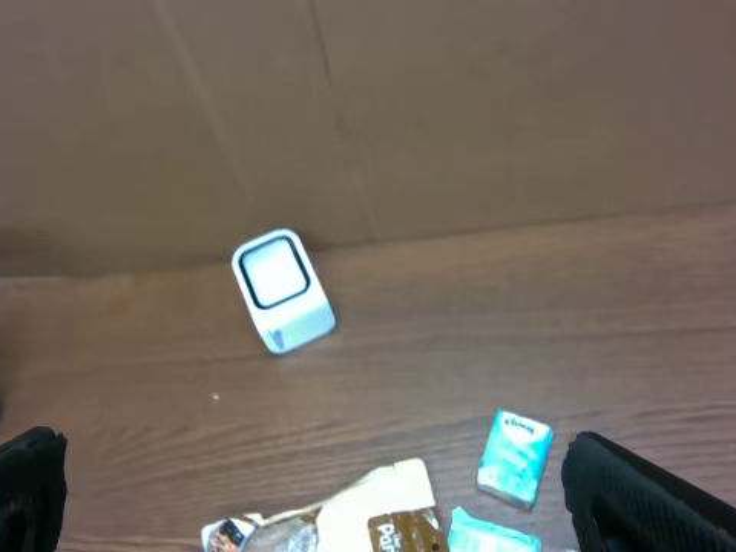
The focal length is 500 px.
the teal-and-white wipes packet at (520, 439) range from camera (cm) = 46
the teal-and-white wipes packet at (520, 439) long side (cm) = 8
